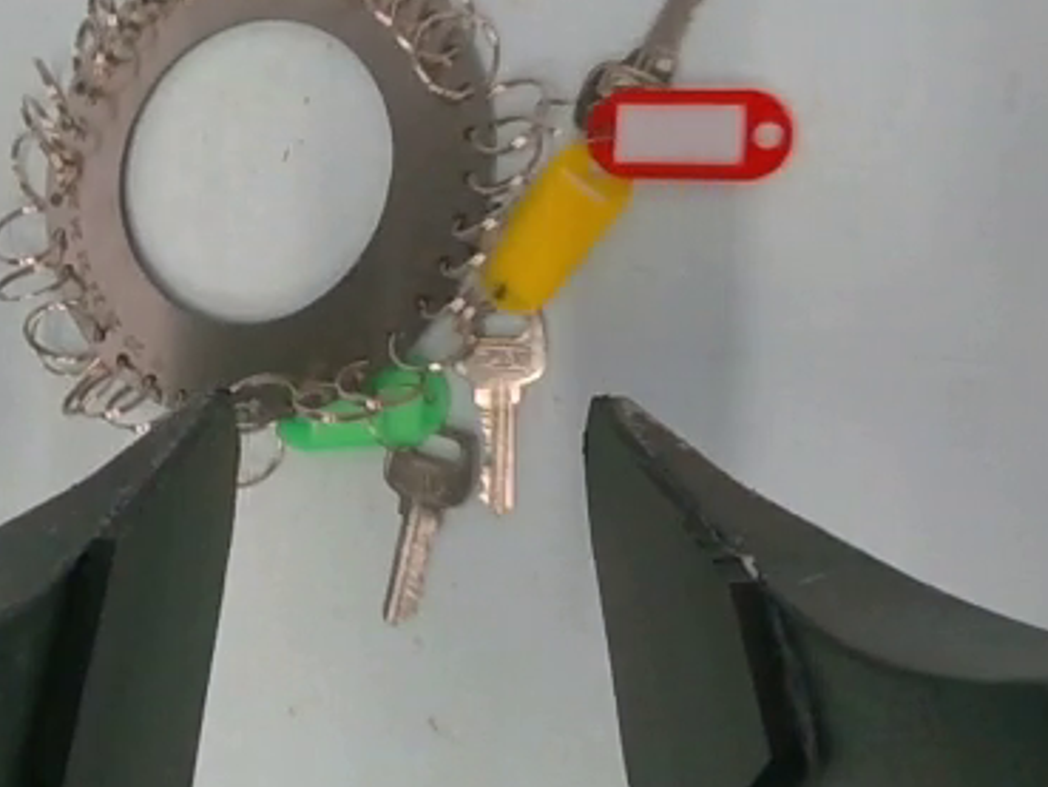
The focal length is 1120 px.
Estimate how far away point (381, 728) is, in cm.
28.4
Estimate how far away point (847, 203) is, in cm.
25.4
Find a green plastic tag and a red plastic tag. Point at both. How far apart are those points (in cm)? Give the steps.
Green plastic tag: pixel (396, 427), depth ~ 28.6 cm
Red plastic tag: pixel (648, 132), depth ~ 27.0 cm
Gap in the image plane ~ 9.6 cm
Depth gap = 28.6 - 27.0 = 1.6 cm
Total distance = sqrt(gap in the image plane**2 + depth gap**2) = sqrt(9.6**2 + 1.6**2) = 9.7 cm
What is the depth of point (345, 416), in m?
0.284
